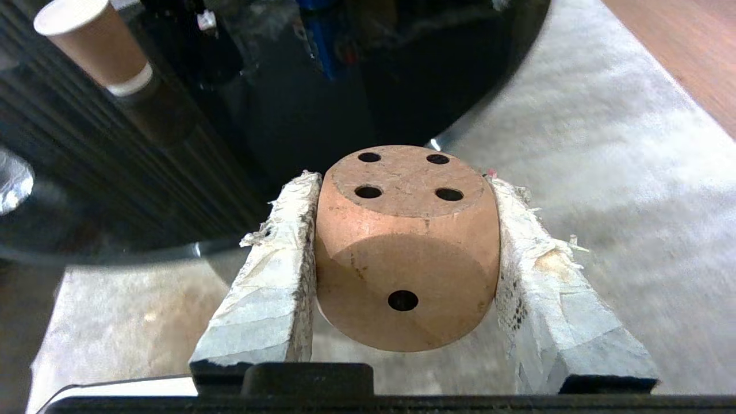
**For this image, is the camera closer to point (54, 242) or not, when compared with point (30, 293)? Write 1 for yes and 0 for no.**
1

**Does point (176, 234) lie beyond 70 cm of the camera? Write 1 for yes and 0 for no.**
0

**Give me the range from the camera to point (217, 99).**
approximately 43.3 cm

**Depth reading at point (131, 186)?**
approximately 38.1 cm

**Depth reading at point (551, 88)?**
approximately 88.2 cm

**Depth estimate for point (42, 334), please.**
approximately 79.1 cm

